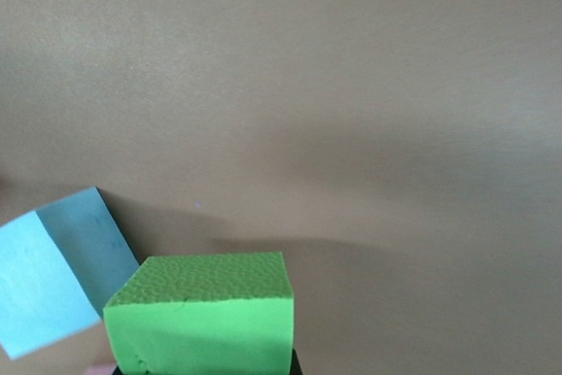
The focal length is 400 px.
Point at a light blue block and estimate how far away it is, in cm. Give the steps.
Pixel: (37, 278)
Endpoints: (17, 217), (77, 332)
Apparent span = √((77 − 17)² + (332 − 217)²) = 130 px
Physical span ≈ 6.1 cm
Distance from the camera = focal length × physical span ÷ apparent span = 400 × 6.1 ÷ 130 = 18.8 cm
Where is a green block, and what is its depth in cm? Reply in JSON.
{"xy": [202, 308], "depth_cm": 12.3}
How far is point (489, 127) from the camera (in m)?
0.197
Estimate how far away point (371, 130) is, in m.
0.205
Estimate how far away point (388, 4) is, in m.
0.187
